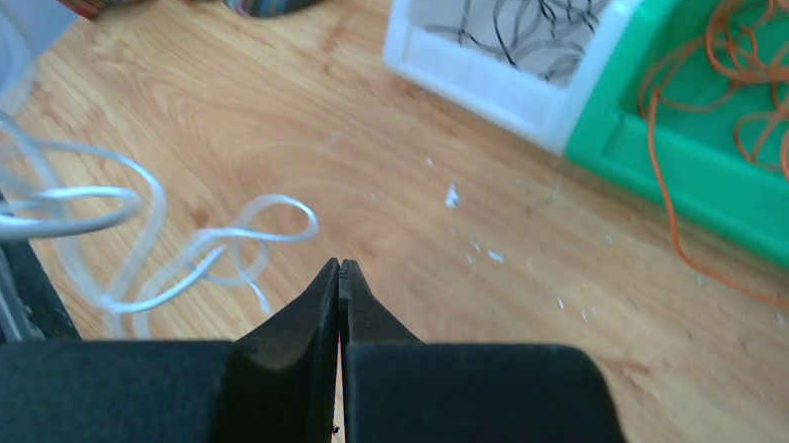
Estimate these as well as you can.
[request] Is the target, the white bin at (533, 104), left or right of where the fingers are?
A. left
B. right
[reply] B.
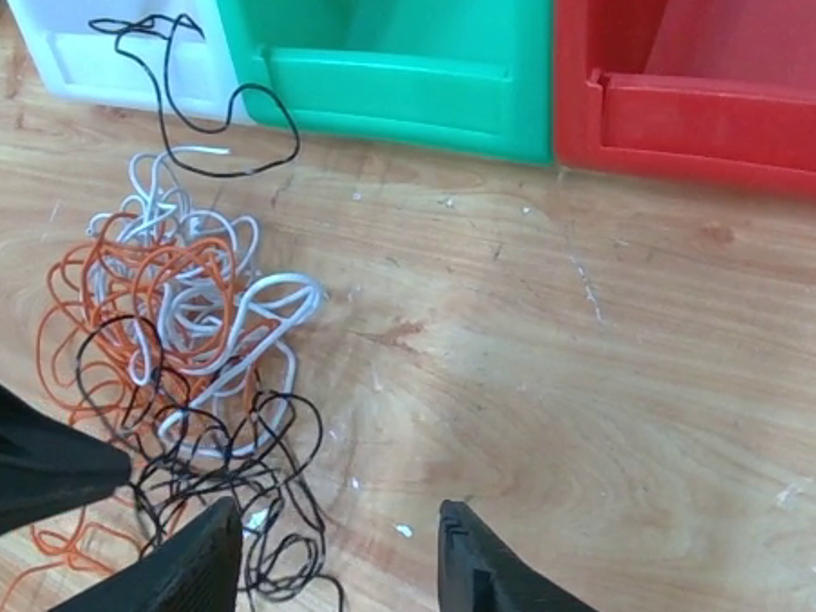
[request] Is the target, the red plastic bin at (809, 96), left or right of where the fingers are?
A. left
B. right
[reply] B.
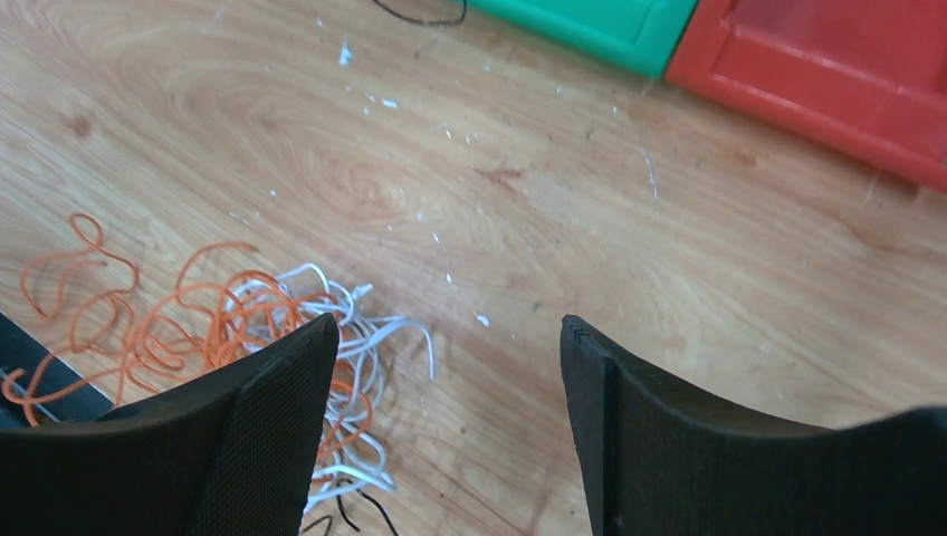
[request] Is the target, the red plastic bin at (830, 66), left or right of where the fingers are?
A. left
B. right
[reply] B.
